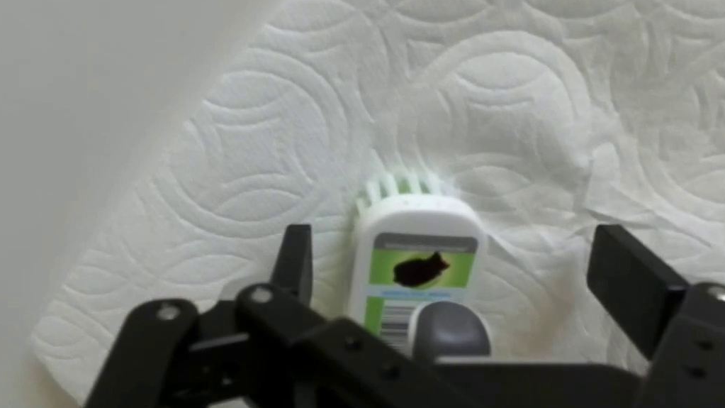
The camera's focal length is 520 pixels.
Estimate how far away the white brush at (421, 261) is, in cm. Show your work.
True span ≈ 3.4 cm
Opposite edges: (355, 256), (474, 266)
Span in the image = sqrt((474 - 355)^2 + (266 - 256)^2) = 119 px
Depth = focal length * true span / span in the image = 520 * 3.4 / 119 = 14.9 cm
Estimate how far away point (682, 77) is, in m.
0.148
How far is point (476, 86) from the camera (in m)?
0.150
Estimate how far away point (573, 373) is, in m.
0.092
